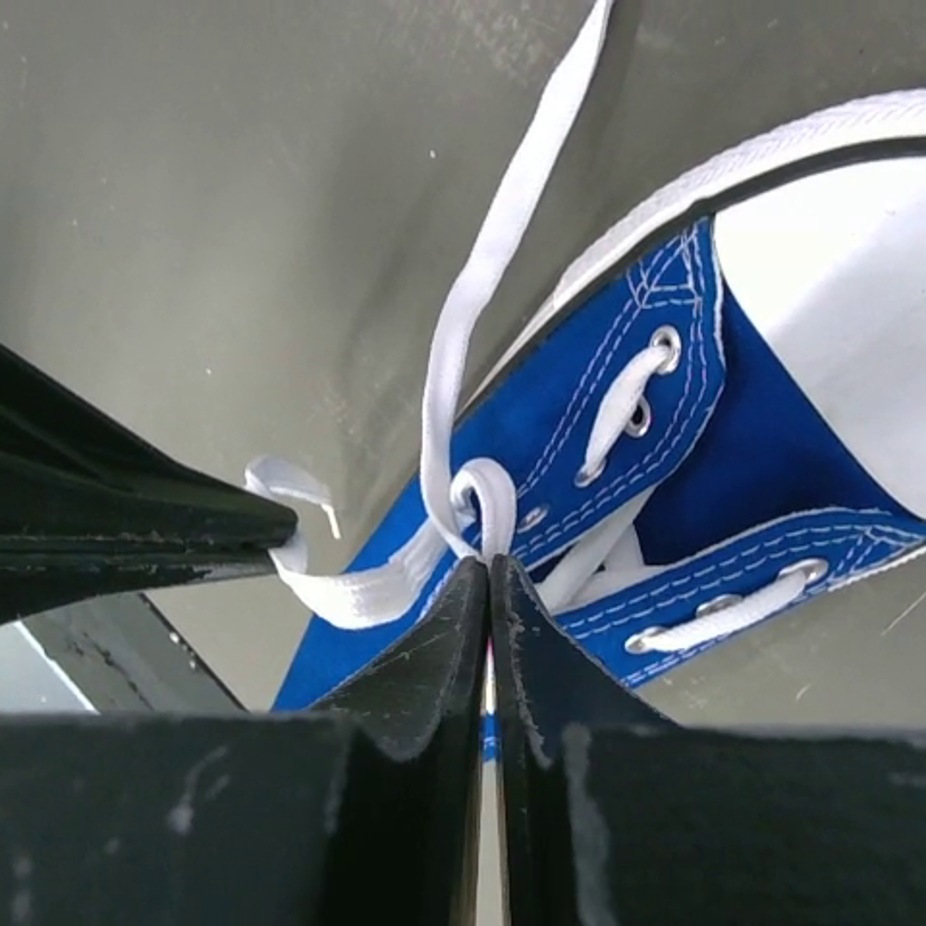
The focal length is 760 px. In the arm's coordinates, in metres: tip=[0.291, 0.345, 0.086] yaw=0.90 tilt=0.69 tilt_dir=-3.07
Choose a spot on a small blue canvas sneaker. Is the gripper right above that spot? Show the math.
Small blue canvas sneaker: pixel (845, 338)
Spot straight below the gripper: (541, 527)
Gap right in the picture ≈ 0.054 m
Gap up in the picture ≈ 0.048 m
Picture right, in the arm's axes = (cos(yaw), sin(yaw)) = (cos(0.90), sin(0.90)) = (0.622, 0.783)
Picture up, in the arm's axes = (-sin(yaw), cos(yaw)) = (-0.783, 0.622)
Move = gap right · picture right + gap up · picture up = 0.054 · (0.622, 0.783) + 0.048 · (-0.783, 0.622) = (-0.004, 0.072) m
Goal = tip + move = (0.291, 0.345) + (-0.004, 0.072) = (0.287, 0.417) m
Distance to move = √((-0.004)² + 0.072²) = 0.072 m
Lined up (within 0.02 m)? 0.072 ≥ 0.02, so no
